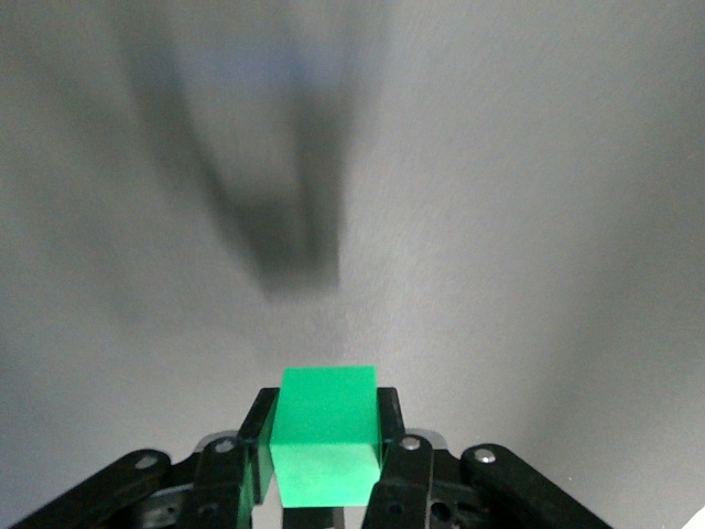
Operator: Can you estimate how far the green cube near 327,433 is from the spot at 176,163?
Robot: 4.4 inches
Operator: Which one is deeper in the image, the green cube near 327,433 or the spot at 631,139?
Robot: the spot at 631,139
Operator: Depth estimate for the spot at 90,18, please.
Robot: 5.2 inches
